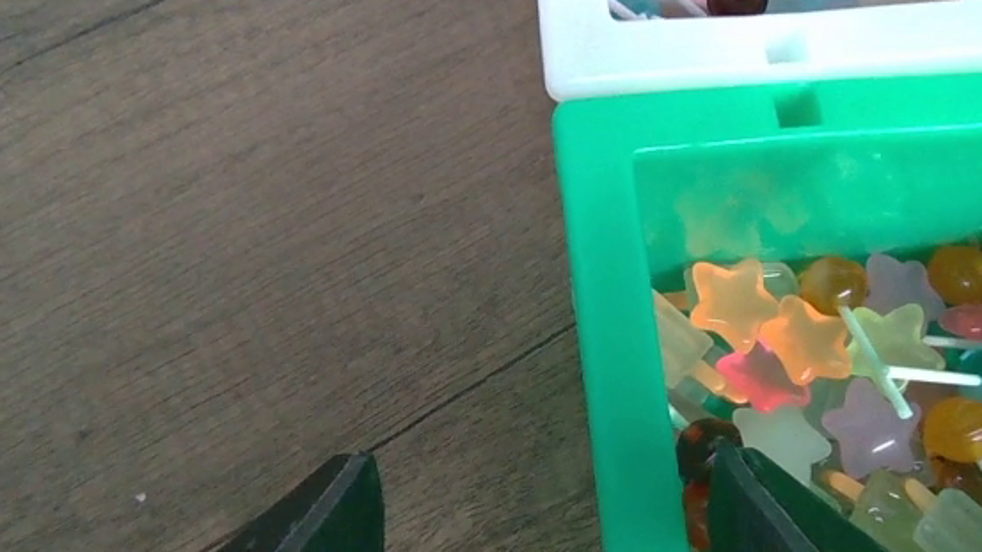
If the camera swivels sideways, in which direction, left or right, is the candies lost before it is ever centred? Answer in JSON. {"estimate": "left"}
If a marble started at the candies and rolled straight toward the left edge of the photo, would it cross the photo's centre line? Answer in JSON. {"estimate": "yes"}
